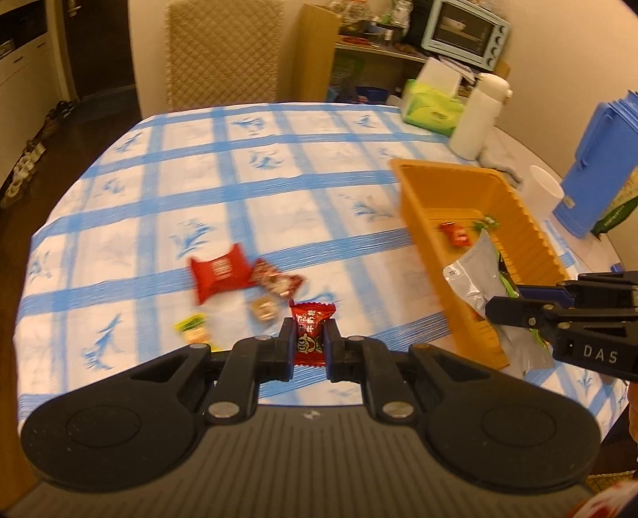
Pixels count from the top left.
Could you estimate how far the small red candy at (311, 333) is from the camera? Give it in centimetres.
Around 14.5 centimetres.
depth of point (452, 168)
Give it in centimetres.
Around 37.3 centimetres.
How far is point (326, 79) from where the picture was taken? Give it in centimetres.
Around 92.4 centimetres.
Is point (191, 226) farther from the camera than point (355, 392)? Yes or no?
Yes.
How far away does point (376, 357) sit from the point where this was shot? Give it in centimetres.
Around 8.7 centimetres.
